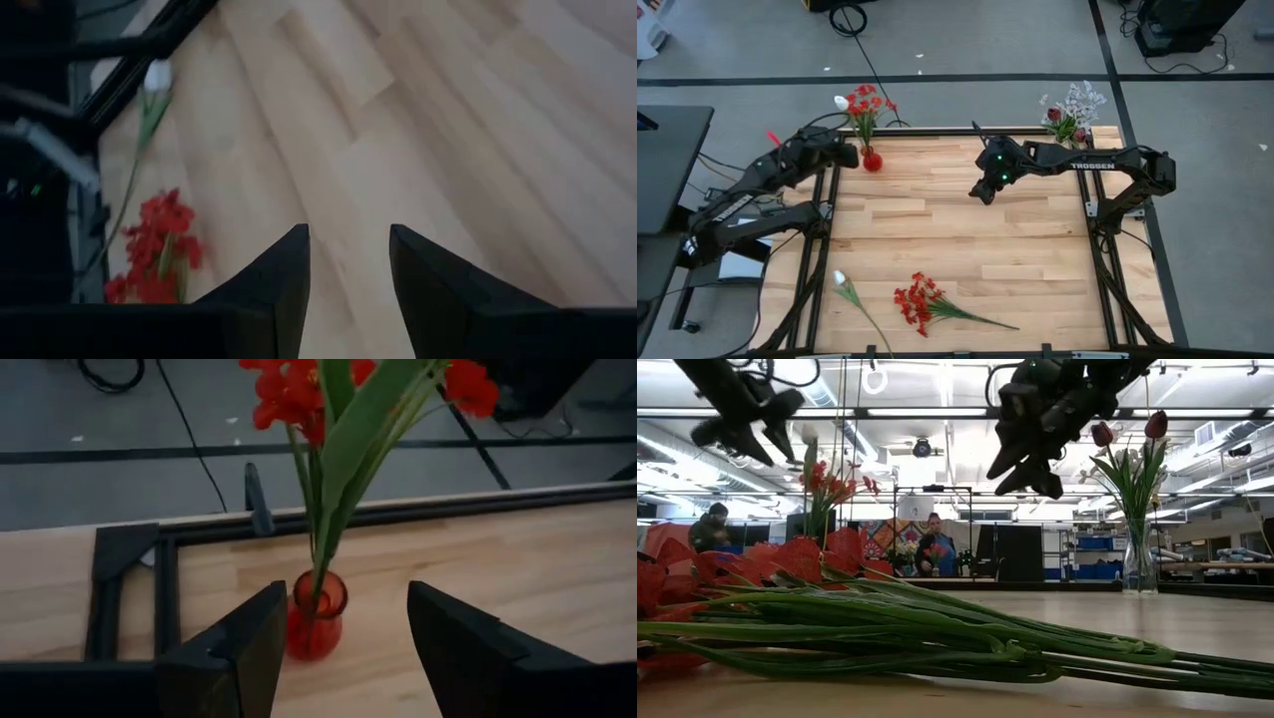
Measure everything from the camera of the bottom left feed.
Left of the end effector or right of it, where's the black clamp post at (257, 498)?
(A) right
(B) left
B
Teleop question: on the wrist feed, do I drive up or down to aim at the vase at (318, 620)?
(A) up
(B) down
B
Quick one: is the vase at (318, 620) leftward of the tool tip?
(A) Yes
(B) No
A
